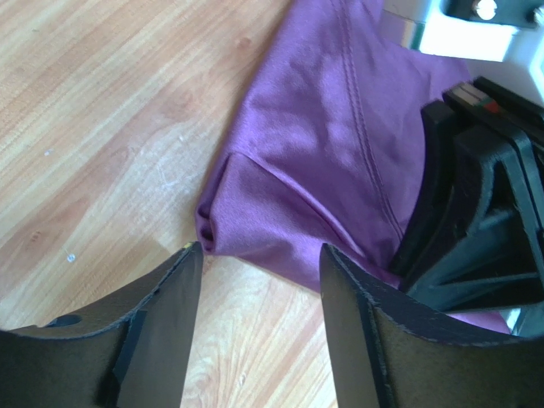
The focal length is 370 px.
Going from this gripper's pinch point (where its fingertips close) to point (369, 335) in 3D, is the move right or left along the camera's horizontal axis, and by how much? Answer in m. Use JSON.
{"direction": "right", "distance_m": 0.027}

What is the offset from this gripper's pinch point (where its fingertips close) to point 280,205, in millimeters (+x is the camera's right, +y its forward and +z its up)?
(9, 42, 20)

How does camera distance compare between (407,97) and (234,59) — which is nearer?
(234,59)

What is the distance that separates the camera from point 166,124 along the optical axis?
0.564 ft

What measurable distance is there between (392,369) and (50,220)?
14.1 cm

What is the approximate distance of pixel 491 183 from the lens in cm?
14.1

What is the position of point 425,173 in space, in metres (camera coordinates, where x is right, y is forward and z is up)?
(0.079, 0.192, 0.016)

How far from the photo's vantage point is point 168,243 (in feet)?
0.565

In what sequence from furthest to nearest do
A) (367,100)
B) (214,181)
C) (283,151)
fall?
(367,100) > (283,151) > (214,181)

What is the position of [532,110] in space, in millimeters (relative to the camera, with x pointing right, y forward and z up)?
(98, 140, 35)

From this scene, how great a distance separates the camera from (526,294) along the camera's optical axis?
18.3cm

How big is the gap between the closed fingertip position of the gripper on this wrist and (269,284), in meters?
0.055

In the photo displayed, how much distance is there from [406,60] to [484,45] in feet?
0.410

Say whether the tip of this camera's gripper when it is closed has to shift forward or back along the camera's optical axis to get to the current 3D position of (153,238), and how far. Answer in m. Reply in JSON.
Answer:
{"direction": "forward", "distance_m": 0.020}

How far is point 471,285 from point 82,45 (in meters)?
0.216

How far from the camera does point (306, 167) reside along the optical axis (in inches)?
8.20

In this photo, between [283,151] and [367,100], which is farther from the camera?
[367,100]

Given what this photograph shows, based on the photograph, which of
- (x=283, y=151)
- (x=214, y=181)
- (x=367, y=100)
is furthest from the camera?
(x=367, y=100)

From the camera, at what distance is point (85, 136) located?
0.155 m

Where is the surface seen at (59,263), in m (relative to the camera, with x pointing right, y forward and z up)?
(-0.089, 0.150, -0.025)

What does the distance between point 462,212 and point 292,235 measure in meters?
0.077

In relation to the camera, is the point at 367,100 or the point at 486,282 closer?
the point at 486,282

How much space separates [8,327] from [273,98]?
0.523ft

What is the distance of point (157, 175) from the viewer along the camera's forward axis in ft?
0.557

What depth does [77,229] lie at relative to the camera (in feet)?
0.503

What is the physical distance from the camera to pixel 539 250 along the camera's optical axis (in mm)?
158

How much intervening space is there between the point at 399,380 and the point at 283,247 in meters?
0.119
